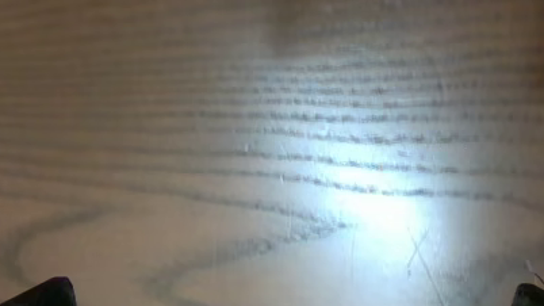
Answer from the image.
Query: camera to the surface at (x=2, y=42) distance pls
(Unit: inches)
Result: 7.0 inches.
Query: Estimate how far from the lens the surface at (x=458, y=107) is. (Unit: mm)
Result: 133 millimeters.
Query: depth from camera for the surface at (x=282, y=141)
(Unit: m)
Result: 0.158 meters.
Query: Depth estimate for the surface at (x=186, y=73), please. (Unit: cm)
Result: 15.8 centimeters.
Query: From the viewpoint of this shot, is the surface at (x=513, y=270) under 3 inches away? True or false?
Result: False.
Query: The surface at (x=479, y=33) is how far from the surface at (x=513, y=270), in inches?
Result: 3.4 inches.
